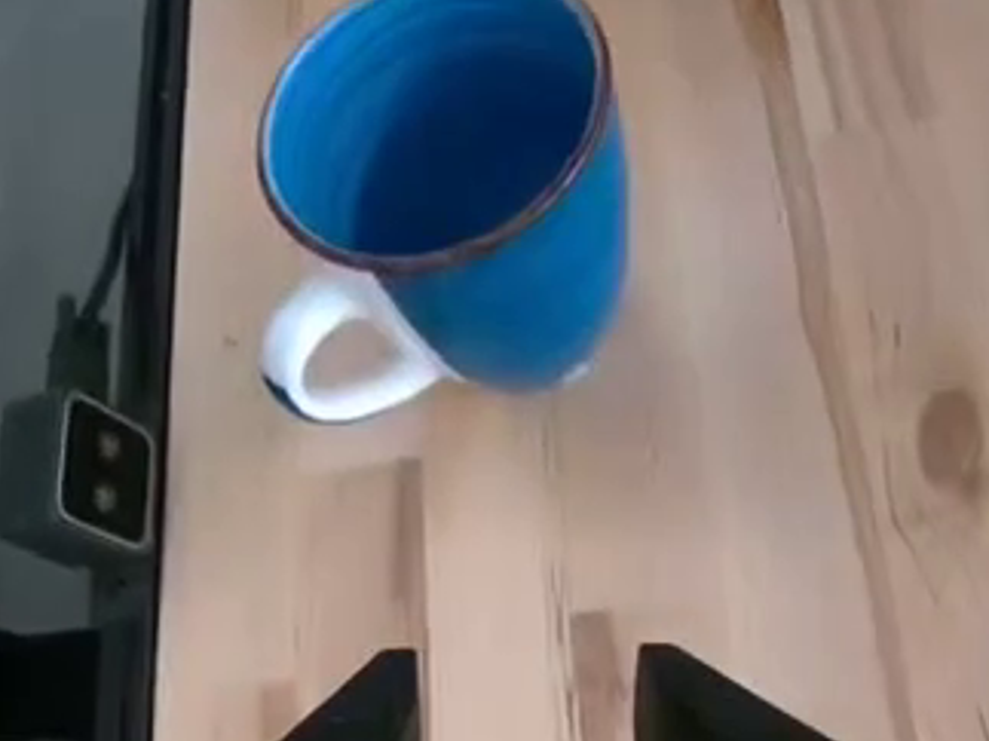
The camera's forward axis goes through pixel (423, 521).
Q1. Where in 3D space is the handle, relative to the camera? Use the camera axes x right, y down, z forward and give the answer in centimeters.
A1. (-2.6, -5.6, 24.9)

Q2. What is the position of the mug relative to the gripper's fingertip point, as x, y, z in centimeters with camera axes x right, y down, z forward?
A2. (-1.2, -13.1, 17.6)

